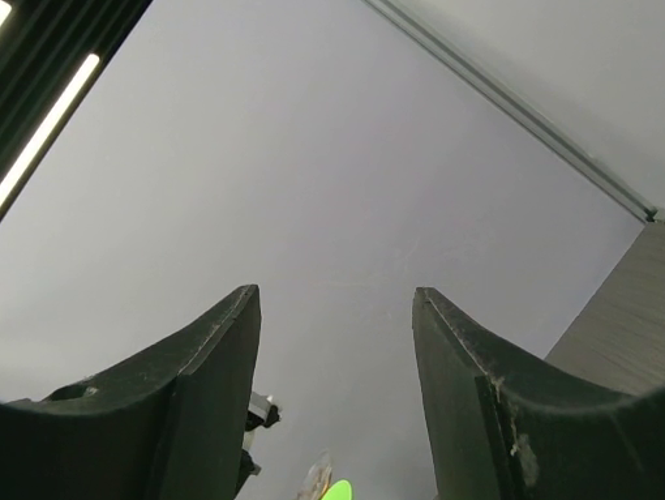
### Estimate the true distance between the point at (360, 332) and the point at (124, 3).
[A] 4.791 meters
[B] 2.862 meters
[B] 2.862 meters

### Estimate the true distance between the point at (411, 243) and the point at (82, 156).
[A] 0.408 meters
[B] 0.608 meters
[B] 0.608 meters

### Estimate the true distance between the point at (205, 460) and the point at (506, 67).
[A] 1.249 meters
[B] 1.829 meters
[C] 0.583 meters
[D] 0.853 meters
[D] 0.853 meters

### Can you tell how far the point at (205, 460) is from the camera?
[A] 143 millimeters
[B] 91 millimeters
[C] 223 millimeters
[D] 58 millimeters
[B] 91 millimeters

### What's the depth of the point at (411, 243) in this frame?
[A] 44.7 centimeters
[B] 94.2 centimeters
[B] 94.2 centimeters

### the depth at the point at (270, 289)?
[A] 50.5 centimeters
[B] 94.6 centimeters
[B] 94.6 centimeters

